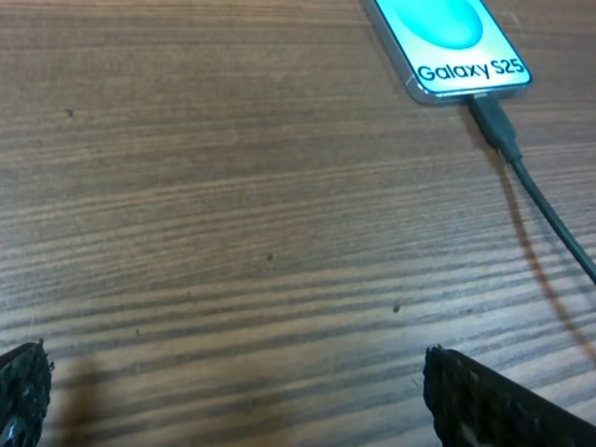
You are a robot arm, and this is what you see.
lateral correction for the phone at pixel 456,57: right
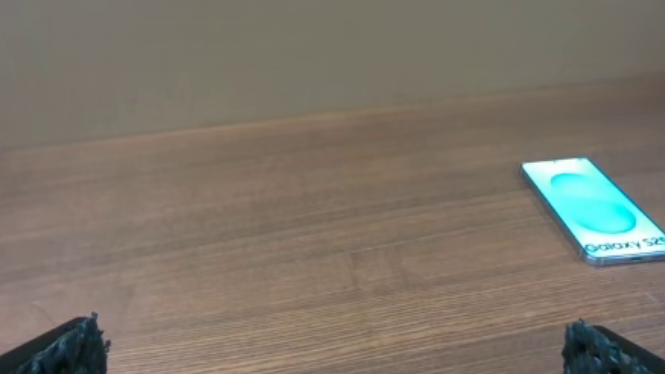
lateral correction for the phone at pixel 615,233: right
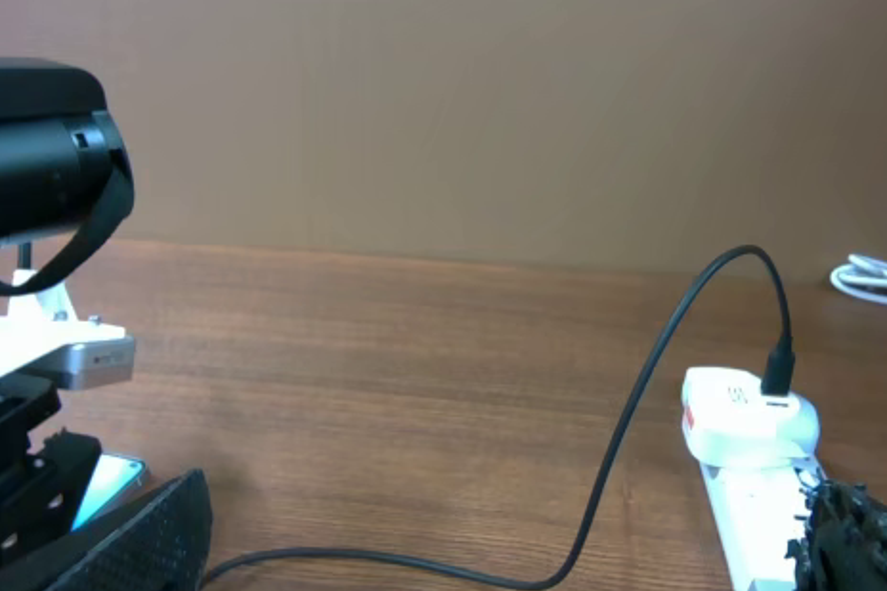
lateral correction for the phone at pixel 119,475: left
